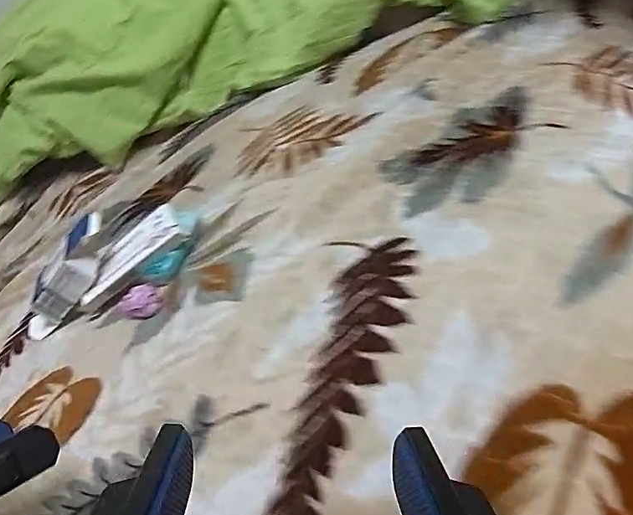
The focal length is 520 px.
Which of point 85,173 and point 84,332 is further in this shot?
point 85,173

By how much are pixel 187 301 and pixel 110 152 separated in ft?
1.260

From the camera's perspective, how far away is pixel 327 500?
0.740 feet

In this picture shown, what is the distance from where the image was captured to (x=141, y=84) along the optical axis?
66.2cm

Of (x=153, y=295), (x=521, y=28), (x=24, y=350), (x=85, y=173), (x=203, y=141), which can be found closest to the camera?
(x=153, y=295)

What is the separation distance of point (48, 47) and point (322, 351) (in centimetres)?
64.8

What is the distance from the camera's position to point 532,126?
37.8cm

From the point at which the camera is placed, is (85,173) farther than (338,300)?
Yes

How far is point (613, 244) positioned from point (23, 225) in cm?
76.0

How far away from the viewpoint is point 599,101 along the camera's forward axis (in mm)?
366

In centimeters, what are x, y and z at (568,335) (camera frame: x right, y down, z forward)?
(12.6, 3.6, 23.2)

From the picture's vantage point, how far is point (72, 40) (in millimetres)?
643

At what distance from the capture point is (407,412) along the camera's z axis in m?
0.240

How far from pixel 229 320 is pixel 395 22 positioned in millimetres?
533

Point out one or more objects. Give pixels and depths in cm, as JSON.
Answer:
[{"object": "crumpled green quilt", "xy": [166, 43], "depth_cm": 65.6}]

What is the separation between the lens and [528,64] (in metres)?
0.449

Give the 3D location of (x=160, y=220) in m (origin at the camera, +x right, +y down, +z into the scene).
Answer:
(-0.138, -0.034, 0.443)

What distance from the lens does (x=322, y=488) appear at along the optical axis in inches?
9.07
